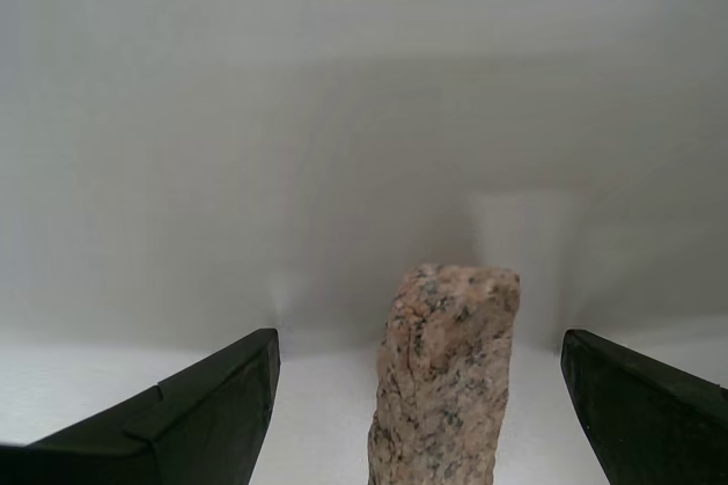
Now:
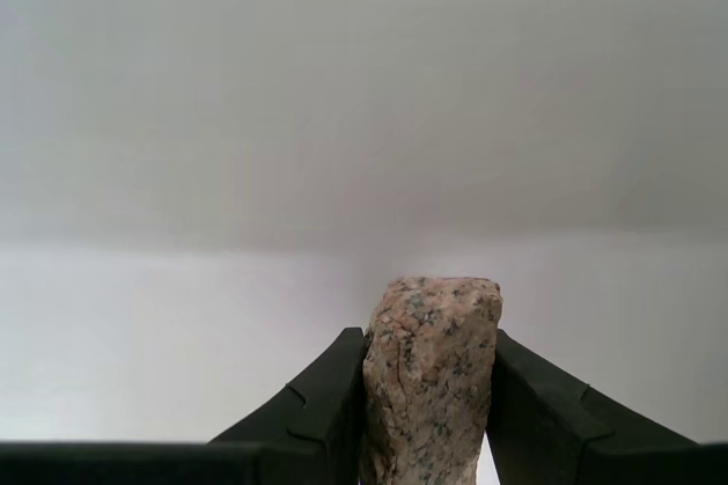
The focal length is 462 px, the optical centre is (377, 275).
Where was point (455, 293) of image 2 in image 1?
[470, 281]
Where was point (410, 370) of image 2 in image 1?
[419, 356]
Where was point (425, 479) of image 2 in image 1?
[433, 469]
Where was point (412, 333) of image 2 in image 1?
[423, 319]
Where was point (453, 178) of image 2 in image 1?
[481, 165]
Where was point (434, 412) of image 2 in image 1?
[444, 401]
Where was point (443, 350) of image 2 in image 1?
[454, 337]
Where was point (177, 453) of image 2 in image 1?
on the gripper
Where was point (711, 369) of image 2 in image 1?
out of view
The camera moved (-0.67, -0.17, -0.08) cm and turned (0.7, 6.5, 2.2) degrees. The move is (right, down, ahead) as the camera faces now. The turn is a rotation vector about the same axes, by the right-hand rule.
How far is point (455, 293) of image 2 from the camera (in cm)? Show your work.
In image 1: (470, 281)
Lens distortion: small
Corrected for the turn = (470, 281) rotated by (-0.7, -6.5, -2.2) degrees = (417, 284)
Parallax in x = 417 - 455 = -38 px
Pixels from centre = 417 - 377 = 40 px
Depth = (focal length * move right - pixels from centre * move ahead) / parallax = (462 * (-0.67) - 40 * (-0.08)) / (-38) = (-309.54 - (-3.2)) / (-38) = -306.34 / (-38) = 8.1 cm
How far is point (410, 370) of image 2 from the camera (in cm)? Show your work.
In image 1: (419, 356)
Lens distortion: small
Corrected for the turn = (419, 356) rotated by (-0.7, -6.5, -2.2) degrees = (370, 361)
Parallax in x = 370 - 410 = -40 px
Pixels from centre = 370 - 377 = -7 px
Depth = (focal length * move right - pixels from centre * move ahead) / parallax = (462 * (-0.67) - (-7) * (-0.08)) / (-40) = (-309.54 - 0.56) / (-40) = -310.1 / (-40) = 7.8 cm
